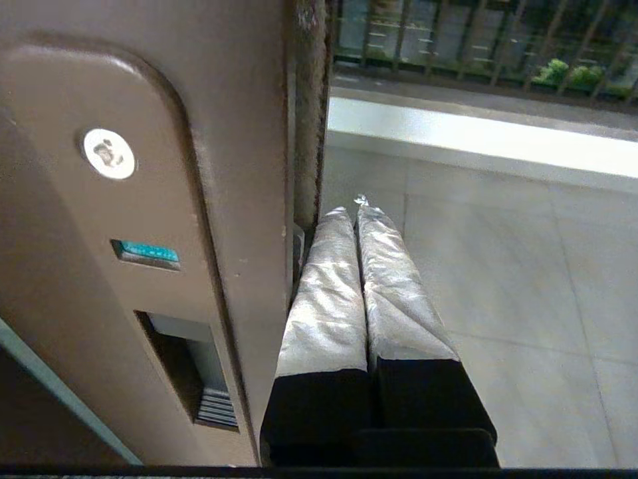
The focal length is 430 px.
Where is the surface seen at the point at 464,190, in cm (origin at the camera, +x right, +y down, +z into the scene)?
(55.7, -19.0, 167.2)

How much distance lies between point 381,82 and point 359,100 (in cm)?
14.5

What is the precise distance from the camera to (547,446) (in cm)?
111.6

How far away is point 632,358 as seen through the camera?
127.7 centimetres

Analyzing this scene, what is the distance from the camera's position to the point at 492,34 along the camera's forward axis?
1588mm

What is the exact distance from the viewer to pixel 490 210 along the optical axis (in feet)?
5.310

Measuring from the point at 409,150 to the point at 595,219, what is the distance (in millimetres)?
741

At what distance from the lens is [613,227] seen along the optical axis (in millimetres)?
1600

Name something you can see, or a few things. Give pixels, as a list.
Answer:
- round screw [107, 153]
- slim handle plate [107, 233]

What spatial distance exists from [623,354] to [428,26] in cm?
127.9

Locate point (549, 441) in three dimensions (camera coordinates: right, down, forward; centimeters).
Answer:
(60.0, 52.8, 112.3)

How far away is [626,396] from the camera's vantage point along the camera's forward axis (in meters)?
1.205

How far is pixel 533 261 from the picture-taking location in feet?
4.885

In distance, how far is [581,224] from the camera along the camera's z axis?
1.603 metres

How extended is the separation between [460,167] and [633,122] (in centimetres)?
63.9

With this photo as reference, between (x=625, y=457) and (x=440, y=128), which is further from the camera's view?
(x=440, y=128)

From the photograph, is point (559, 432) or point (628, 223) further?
point (628, 223)
